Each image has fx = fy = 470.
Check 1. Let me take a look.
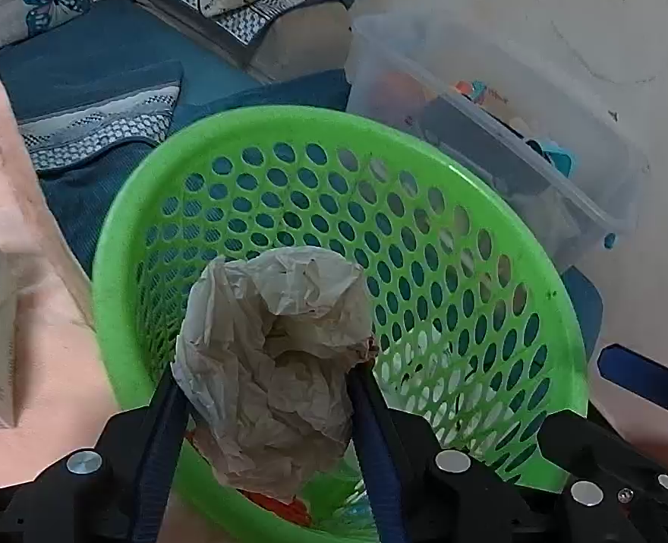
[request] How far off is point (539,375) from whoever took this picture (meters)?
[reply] 0.267 m
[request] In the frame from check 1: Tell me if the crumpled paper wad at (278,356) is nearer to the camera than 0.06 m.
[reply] no
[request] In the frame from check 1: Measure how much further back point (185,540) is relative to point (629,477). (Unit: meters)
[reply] 0.023 m
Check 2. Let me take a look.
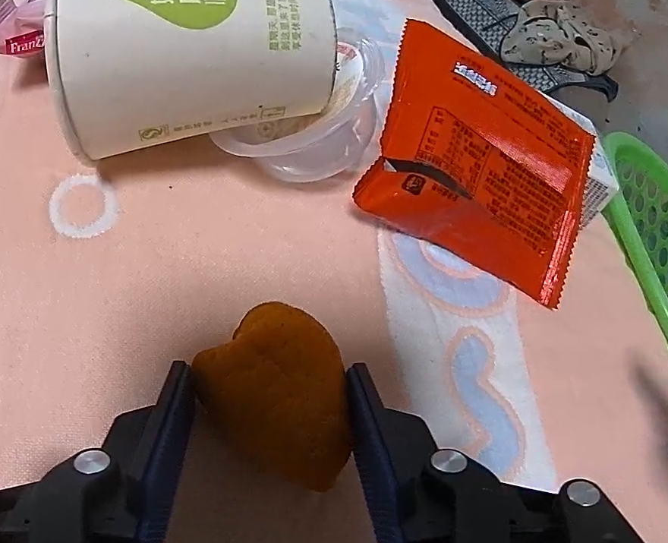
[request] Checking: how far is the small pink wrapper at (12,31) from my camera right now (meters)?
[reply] 0.135 m
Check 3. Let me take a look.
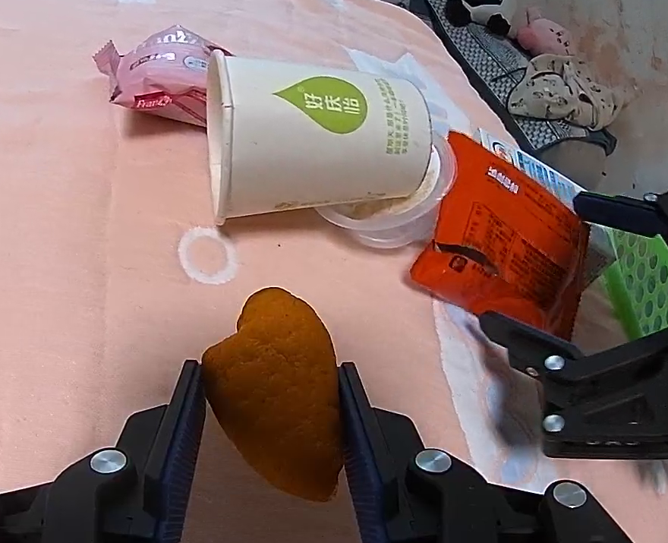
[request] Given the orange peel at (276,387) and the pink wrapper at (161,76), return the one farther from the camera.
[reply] the pink wrapper
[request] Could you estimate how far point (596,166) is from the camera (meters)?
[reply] 1.021 m
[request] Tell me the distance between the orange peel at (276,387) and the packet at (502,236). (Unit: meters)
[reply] 0.156 m
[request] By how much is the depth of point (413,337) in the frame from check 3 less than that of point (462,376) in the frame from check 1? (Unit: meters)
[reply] 0.127 m
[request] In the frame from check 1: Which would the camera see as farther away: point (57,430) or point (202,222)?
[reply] point (202,222)
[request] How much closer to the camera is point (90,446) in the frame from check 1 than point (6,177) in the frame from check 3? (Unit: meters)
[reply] 0.025 m
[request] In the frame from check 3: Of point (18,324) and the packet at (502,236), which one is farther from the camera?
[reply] the packet at (502,236)
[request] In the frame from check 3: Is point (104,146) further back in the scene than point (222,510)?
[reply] yes
